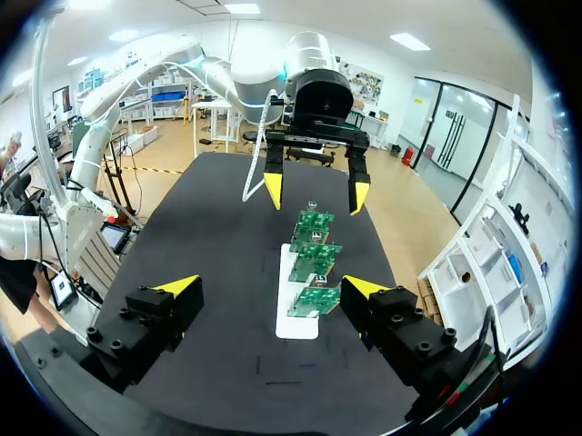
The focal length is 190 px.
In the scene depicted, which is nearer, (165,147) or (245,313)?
(245,313)

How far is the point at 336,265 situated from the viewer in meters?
0.440

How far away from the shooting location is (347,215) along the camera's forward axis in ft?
1.965

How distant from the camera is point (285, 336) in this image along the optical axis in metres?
0.293

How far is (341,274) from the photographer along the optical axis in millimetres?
421

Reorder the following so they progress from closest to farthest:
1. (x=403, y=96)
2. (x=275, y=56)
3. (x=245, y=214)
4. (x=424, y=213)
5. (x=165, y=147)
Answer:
(x=275, y=56) < (x=245, y=214) < (x=424, y=213) < (x=165, y=147) < (x=403, y=96)

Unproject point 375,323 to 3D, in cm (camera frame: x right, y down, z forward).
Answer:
(4.2, 4.9, 6.6)

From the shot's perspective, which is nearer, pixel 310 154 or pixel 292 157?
pixel 310 154

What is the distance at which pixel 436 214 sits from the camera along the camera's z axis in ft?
7.258

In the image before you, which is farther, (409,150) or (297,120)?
(409,150)

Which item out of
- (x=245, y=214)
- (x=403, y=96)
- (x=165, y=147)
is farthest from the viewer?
(x=403, y=96)

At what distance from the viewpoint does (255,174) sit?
0.704m

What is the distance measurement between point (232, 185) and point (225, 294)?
1.248 feet

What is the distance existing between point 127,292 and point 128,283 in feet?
0.075

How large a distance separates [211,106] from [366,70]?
3560 millimetres

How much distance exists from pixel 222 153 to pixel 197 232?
1.540 ft

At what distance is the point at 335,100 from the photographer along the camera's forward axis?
0.603 ft

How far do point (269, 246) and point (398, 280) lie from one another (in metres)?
1.401

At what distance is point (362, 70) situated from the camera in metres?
3.077

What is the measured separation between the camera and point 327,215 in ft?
1.139

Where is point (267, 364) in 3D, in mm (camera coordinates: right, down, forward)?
(-18, 259, 249)

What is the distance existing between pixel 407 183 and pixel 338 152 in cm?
139.1

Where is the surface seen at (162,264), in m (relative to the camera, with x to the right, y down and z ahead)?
(-0.258, 0.117, 0.359)
